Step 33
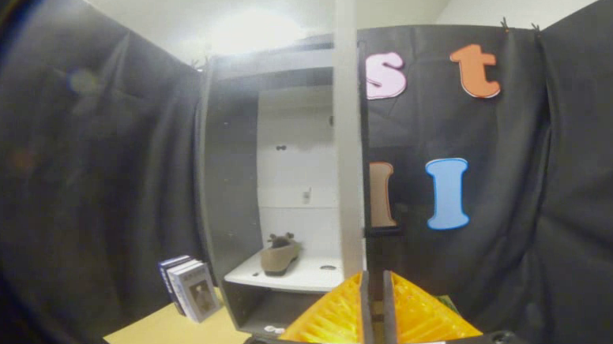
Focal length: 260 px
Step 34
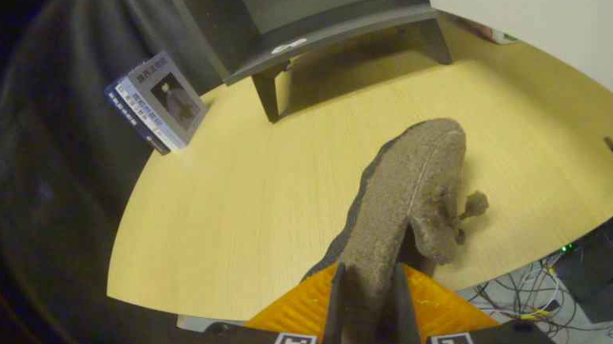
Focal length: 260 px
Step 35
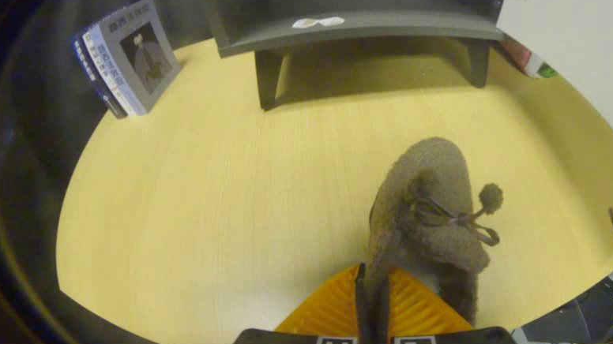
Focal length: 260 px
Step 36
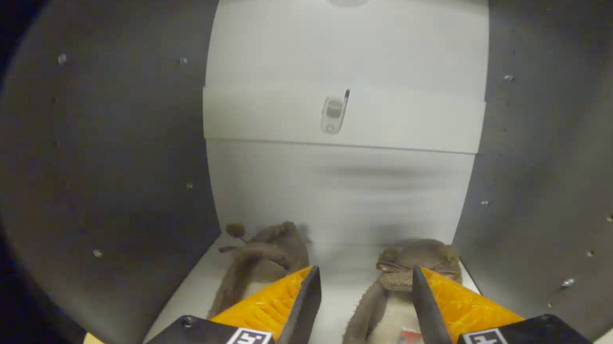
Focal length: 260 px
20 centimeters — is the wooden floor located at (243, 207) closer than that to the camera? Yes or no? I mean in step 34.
No.
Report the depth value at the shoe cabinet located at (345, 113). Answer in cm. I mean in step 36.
27.3
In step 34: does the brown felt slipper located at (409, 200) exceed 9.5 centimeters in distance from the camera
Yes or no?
Yes.
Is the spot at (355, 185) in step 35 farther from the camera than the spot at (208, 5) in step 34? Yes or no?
No.
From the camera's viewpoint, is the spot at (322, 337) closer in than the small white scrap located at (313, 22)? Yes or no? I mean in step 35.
Yes.
